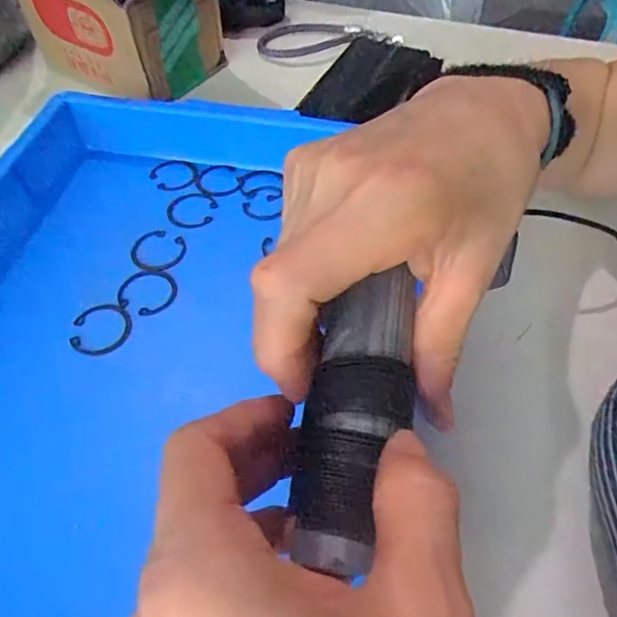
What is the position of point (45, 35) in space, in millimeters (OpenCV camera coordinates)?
(-235, -244, 472)

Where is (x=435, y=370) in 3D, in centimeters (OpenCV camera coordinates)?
(4.3, 2.1, 18.1)

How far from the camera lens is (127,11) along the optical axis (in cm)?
39.2

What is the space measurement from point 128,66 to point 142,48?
0.023m

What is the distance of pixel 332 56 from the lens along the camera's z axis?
1.702ft

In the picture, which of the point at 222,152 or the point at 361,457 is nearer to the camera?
the point at 361,457

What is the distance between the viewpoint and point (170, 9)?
0.429 meters

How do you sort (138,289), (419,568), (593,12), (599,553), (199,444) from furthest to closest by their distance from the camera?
(593,12) → (138,289) → (599,553) → (199,444) → (419,568)

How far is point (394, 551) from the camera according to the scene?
11.8cm

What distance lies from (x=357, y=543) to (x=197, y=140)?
13.22 inches

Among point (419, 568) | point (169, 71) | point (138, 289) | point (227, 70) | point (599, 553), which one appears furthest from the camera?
point (227, 70)

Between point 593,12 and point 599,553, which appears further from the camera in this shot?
point 593,12

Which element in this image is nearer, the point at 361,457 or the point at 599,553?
the point at 361,457

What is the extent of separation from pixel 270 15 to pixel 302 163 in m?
0.468

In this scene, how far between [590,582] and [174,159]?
38.1 cm

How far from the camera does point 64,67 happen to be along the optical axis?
1.612ft

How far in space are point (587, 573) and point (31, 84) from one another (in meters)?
0.566

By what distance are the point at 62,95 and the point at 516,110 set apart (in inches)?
13.64

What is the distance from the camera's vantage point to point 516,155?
0.175 m

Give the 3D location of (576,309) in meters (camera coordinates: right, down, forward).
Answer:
(0.171, 0.001, 0.337)

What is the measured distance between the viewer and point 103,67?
457 mm

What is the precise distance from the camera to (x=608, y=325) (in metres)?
0.331

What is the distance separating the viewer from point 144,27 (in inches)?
16.24
